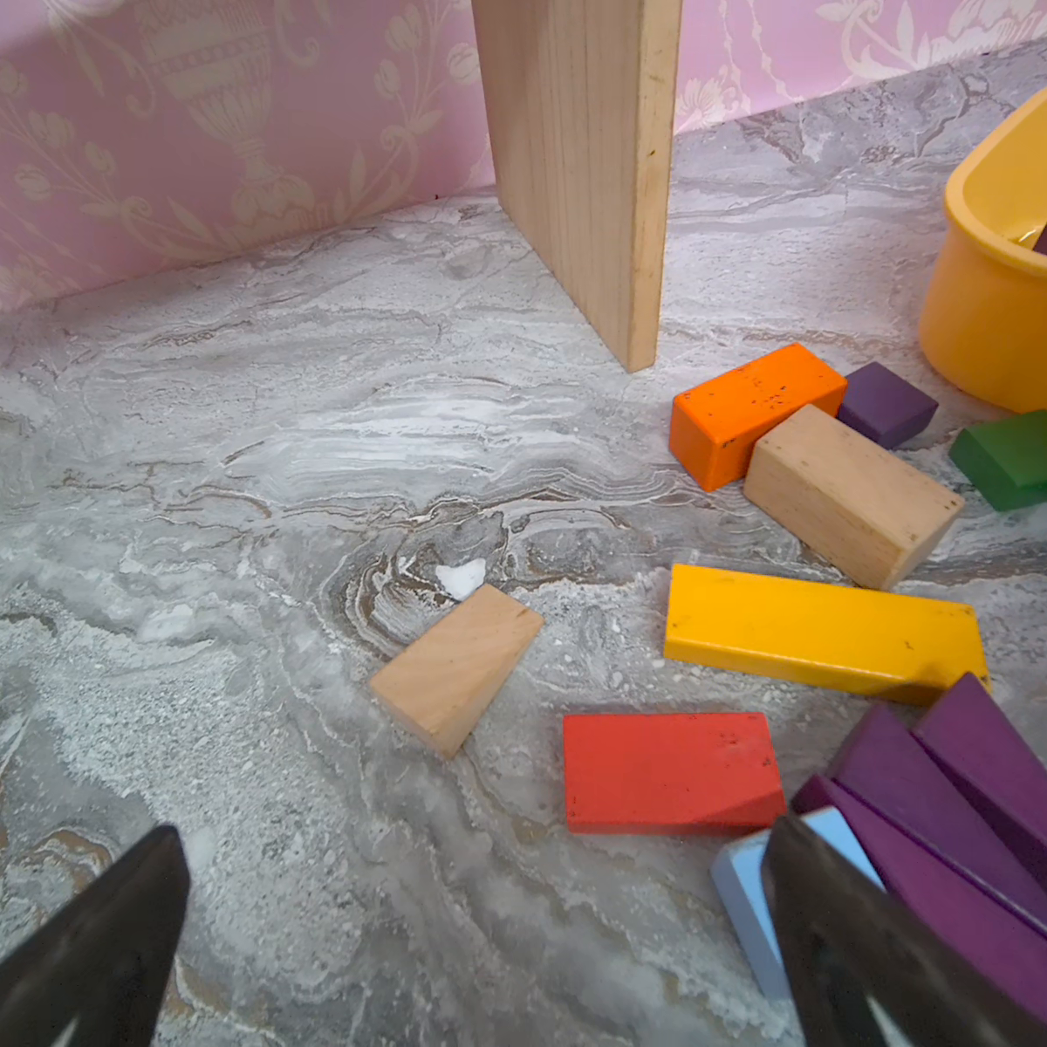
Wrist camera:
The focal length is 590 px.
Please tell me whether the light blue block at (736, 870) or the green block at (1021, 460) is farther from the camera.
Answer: the green block
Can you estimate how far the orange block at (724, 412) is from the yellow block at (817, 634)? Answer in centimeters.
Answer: around 8 cm
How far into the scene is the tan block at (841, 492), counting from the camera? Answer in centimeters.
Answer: around 20 cm
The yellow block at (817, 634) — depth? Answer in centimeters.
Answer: around 19 cm
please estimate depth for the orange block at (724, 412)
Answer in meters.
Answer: around 0.23 m
